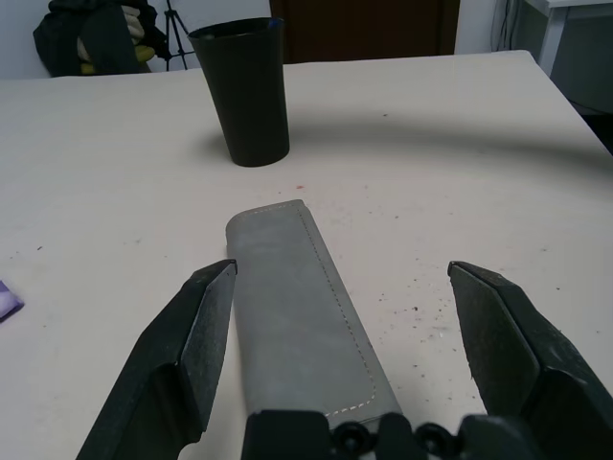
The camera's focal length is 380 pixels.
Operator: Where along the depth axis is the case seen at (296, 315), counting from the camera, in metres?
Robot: 0.173 m
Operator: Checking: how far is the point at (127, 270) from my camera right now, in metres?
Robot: 0.255 m
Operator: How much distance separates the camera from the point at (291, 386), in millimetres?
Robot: 146 mm
